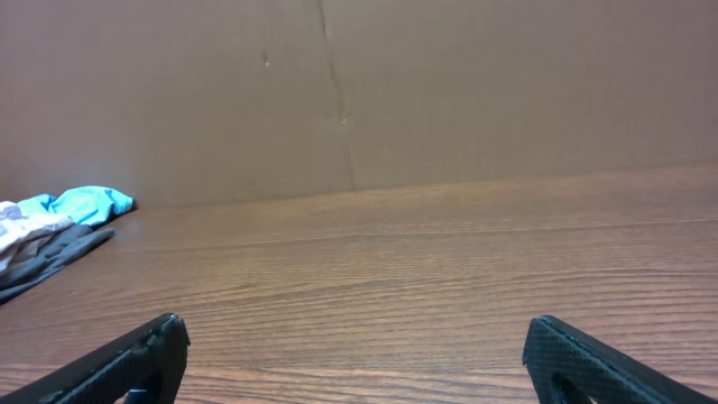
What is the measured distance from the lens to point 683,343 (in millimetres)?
281

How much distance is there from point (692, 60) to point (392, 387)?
0.591 meters

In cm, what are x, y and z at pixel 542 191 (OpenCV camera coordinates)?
(28.1, -1.4, 54.6)

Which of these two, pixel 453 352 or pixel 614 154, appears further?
pixel 614 154

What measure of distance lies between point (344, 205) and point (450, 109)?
0.227m

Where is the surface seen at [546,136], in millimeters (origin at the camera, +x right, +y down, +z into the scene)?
(300, -101, 567)

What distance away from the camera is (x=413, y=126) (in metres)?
0.586

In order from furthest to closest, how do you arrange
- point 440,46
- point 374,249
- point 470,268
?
point 440,46, point 374,249, point 470,268

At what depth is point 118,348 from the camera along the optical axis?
0.233ft

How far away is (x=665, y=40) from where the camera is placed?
490mm

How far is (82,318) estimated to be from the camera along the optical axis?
1.426ft

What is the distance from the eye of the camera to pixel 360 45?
0.538 metres

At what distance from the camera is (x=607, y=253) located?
1.293 ft

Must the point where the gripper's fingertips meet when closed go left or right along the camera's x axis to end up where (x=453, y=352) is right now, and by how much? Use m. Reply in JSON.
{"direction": "right", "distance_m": 0.084}

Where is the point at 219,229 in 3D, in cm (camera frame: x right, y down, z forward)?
(-22.4, 4.8, 59.7)

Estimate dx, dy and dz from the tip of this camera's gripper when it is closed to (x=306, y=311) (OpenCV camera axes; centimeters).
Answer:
(-5.2, 8.3, 29.1)

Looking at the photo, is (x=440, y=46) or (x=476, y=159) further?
(x=476, y=159)

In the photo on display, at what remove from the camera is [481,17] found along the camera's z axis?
0.503 metres

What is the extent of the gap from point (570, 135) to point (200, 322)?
58.0 centimetres

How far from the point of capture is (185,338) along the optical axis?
0.097 meters

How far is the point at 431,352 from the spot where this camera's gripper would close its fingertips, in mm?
247

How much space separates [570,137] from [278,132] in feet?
1.542

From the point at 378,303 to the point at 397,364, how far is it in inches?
3.12

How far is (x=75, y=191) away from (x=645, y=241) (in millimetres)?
941

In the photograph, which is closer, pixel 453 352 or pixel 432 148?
pixel 453 352

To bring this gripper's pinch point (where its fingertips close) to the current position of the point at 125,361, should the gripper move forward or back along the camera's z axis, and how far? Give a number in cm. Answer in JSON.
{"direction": "back", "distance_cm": 2.4}

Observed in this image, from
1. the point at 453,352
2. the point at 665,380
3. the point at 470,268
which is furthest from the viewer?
the point at 470,268
